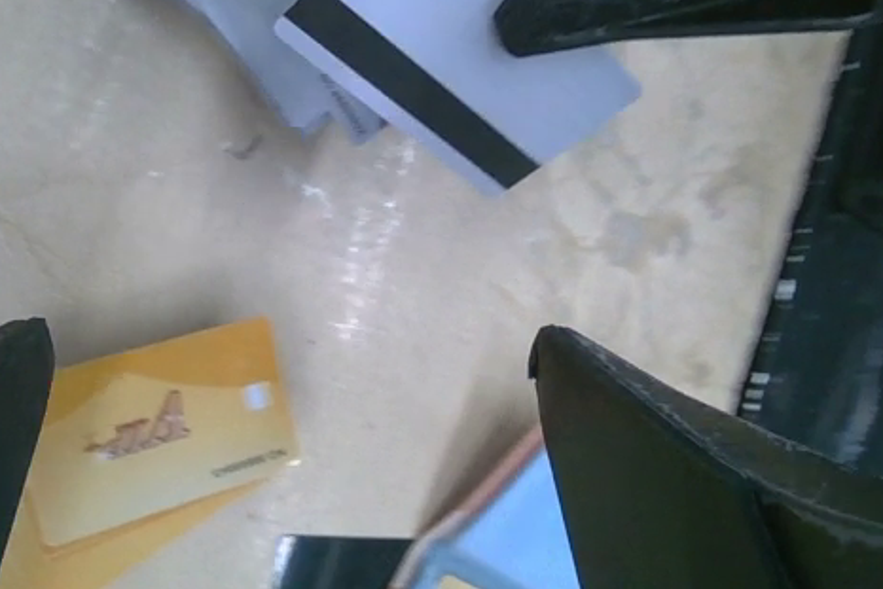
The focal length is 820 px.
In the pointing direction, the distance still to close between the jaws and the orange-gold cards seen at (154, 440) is 0.04 metres.
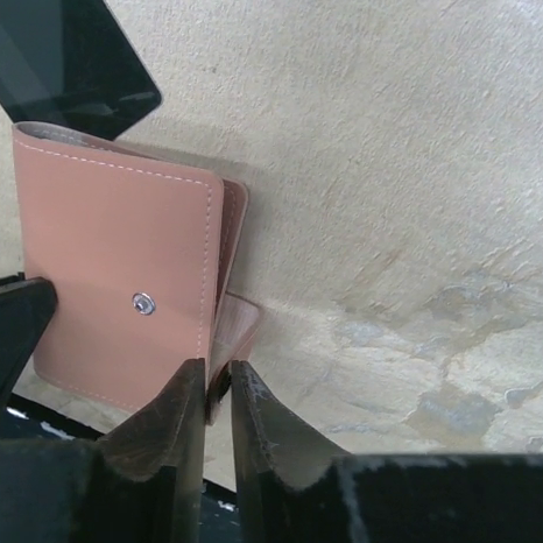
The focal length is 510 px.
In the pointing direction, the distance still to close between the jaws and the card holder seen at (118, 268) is 0.04 metres.
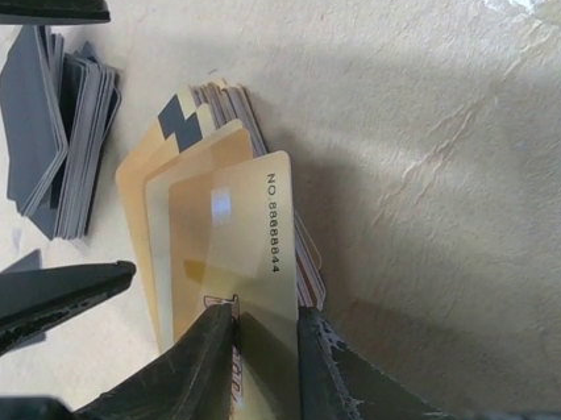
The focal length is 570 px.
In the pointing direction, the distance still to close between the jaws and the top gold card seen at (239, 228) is 0.02 metres.
